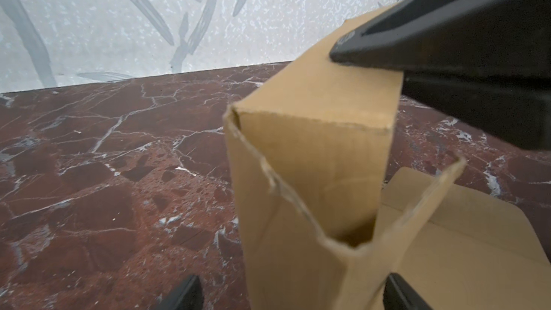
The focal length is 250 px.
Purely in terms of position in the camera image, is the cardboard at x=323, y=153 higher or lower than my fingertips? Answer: higher
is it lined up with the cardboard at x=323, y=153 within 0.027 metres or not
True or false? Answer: false
